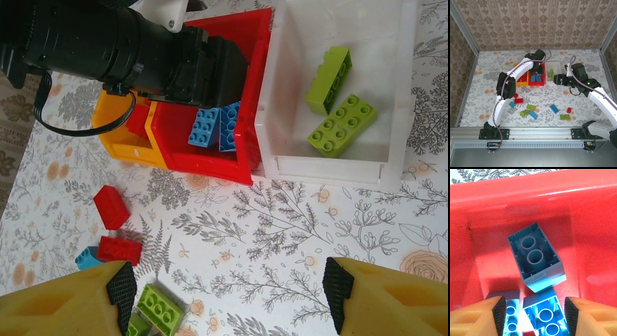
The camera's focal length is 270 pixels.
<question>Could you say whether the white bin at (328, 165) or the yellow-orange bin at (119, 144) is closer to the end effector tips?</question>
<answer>the white bin</answer>
